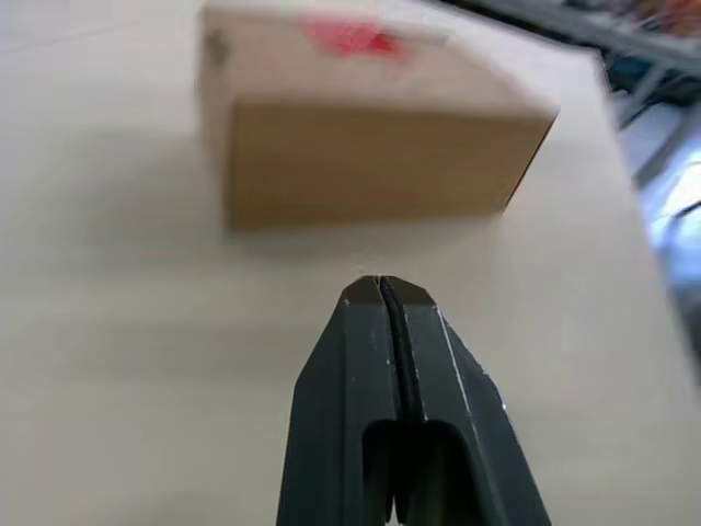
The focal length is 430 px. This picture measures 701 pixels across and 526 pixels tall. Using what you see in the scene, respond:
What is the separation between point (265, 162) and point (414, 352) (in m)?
0.114

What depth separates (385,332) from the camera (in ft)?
0.229

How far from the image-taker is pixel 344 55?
0.604ft

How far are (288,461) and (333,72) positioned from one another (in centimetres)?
14.8

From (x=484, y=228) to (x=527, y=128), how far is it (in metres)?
0.052

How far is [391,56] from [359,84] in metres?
0.046

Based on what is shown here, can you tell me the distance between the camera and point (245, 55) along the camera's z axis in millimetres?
175

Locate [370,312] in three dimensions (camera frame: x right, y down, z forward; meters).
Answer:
(0.004, 0.008, 0.074)

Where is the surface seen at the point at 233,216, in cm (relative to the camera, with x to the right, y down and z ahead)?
(-4.5, -1.9, 16.9)

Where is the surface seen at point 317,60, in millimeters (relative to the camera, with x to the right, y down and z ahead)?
(-13, -83, 174)

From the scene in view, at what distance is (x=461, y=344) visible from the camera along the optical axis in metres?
0.070

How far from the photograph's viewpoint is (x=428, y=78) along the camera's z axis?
0.611ft

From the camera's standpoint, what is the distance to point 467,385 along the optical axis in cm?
6.2

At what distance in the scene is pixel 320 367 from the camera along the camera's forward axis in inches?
2.67

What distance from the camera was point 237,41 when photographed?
187mm

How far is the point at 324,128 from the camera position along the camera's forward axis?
15.5 centimetres

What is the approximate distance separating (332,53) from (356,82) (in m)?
0.032
